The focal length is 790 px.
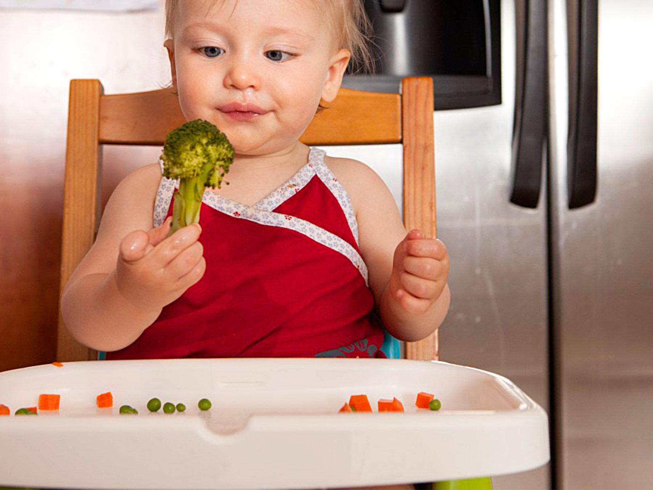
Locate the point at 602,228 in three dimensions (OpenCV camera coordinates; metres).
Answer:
(0.51, -0.03, 1.42)

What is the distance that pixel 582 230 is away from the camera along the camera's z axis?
1.42 m

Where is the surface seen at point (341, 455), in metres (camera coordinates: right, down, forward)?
(0.01, 0.11, 0.42)

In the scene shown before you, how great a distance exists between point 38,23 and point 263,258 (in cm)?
86

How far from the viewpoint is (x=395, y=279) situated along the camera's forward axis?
2.56 feet

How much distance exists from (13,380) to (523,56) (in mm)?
1068

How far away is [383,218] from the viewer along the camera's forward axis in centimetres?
98

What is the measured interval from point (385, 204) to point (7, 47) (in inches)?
34.6

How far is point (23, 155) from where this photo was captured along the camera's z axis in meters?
1.49

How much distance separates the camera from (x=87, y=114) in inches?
40.7

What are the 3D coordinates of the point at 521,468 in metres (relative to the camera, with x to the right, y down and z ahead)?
(0.11, 0.13, 0.45)

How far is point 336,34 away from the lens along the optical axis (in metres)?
0.93

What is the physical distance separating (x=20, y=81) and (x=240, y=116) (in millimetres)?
810

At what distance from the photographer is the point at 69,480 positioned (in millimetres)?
425

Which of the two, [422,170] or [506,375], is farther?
[506,375]

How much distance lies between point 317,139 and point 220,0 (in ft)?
0.93

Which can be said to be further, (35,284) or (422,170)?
(35,284)

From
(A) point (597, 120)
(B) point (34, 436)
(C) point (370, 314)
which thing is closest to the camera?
(B) point (34, 436)

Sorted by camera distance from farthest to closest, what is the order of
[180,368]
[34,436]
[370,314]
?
[370,314]
[180,368]
[34,436]

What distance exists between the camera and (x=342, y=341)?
87cm

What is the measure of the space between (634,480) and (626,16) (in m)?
0.85

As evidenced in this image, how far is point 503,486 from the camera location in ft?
4.71

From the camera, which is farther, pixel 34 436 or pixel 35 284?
pixel 35 284
